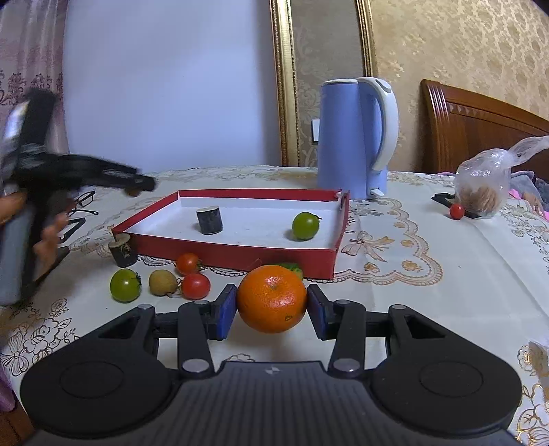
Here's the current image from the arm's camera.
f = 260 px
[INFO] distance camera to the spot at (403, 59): 0.818 metres
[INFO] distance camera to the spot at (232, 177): 0.672 metres
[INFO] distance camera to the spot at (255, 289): 0.125 metres
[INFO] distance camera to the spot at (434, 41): 0.750 metres
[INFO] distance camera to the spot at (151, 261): 0.307 metres
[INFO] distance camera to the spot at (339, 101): 0.412 metres
